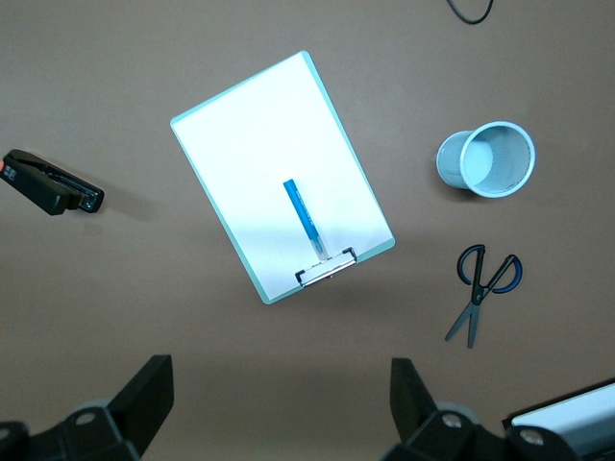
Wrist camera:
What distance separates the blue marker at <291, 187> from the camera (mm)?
538mm
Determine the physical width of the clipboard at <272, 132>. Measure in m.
0.221m
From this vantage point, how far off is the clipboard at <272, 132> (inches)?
21.1in
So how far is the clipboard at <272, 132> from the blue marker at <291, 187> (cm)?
8.5cm
